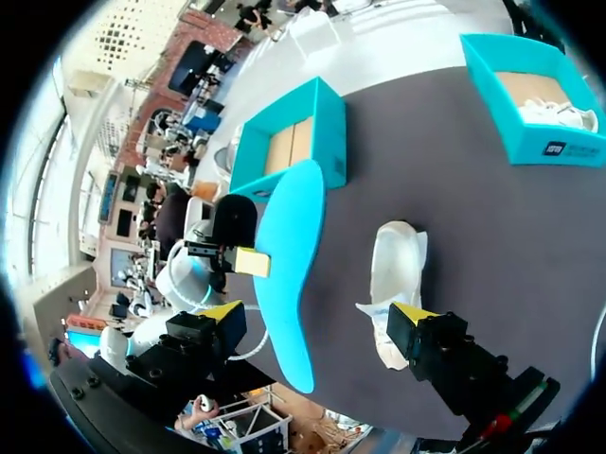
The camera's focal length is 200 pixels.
<question>Range to point x=265, y=360 in m?</question>
<answer>0.599 m</answer>
<question>Range to point x=352, y=145 in m?</question>
<answer>0.498 m</answer>
<question>Range to point x=386, y=244 in m?</question>
<answer>0.319 m</answer>
